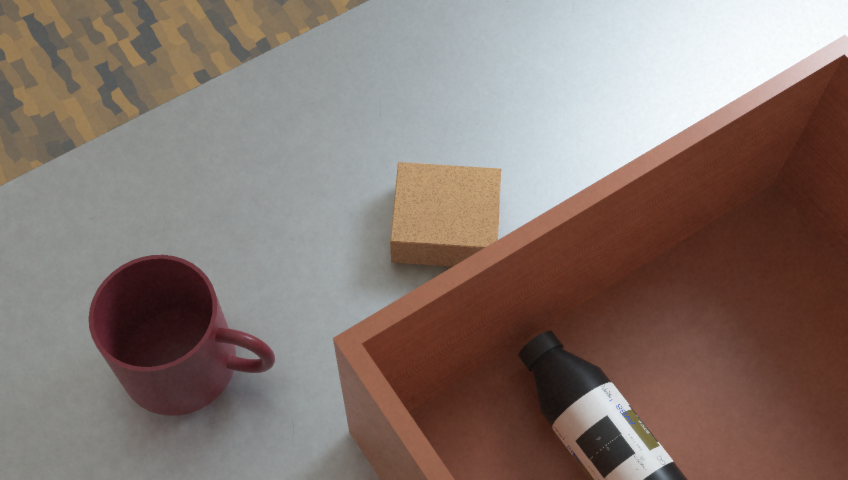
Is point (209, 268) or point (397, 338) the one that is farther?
point (209, 268)

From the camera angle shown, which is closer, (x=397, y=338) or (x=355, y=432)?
(x=397, y=338)

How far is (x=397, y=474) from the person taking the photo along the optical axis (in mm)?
689

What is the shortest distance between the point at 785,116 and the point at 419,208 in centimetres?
26.9

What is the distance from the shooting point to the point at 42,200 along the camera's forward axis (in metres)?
0.877

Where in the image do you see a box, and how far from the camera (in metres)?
(443, 213), 0.833 metres

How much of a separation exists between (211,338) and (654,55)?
0.455 m

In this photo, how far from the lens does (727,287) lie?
840mm

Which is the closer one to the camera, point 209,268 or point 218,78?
point 209,268

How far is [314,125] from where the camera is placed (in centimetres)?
91.1

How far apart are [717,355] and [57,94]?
1557mm

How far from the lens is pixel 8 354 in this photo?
2.676ft

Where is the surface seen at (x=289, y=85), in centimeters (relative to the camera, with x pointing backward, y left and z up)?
(-93.0, 11.2, 12.9)

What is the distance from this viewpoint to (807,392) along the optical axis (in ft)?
2.628

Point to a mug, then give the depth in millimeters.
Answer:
(165,327), 822 millimeters

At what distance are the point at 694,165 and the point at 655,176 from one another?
0.043 m

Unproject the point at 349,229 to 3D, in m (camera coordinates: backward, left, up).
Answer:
(-0.866, 0.058, 0.008)

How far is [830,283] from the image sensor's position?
2.763 feet

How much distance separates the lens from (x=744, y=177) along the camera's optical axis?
0.823 metres
